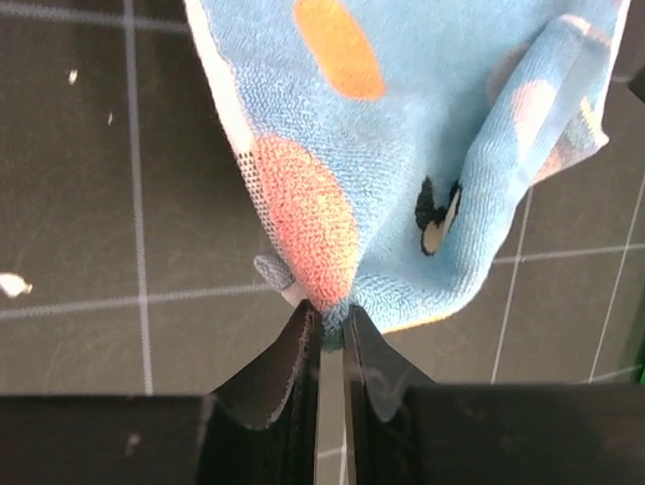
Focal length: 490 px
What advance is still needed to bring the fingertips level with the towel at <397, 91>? About 4 in.
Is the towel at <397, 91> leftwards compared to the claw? No.
